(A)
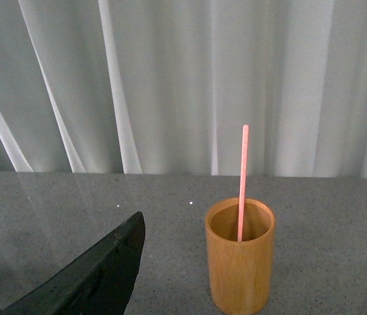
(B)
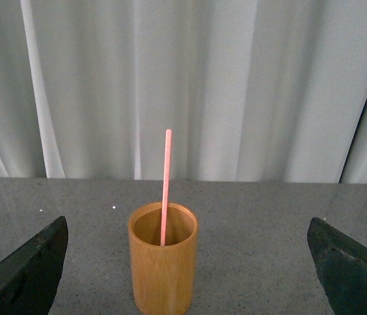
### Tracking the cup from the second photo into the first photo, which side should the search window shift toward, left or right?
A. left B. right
B.

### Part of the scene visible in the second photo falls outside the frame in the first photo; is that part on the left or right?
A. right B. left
A.

